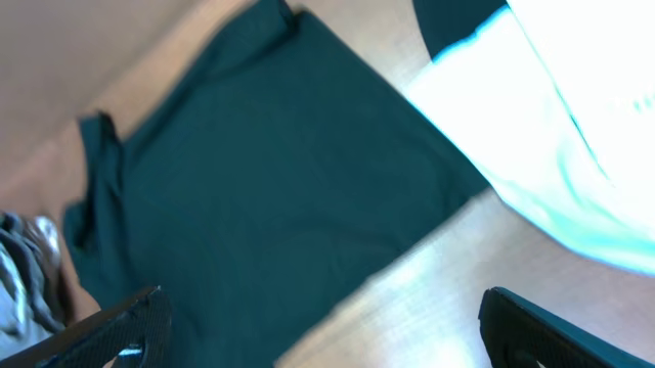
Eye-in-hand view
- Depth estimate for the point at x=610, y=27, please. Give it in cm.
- 33.5 cm
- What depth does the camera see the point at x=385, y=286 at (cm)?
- 41.6 cm
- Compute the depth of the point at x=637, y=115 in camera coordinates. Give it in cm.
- 32.5 cm
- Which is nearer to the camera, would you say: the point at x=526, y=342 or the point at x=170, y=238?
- The point at x=526, y=342
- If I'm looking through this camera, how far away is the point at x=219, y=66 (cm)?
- 52.4 cm
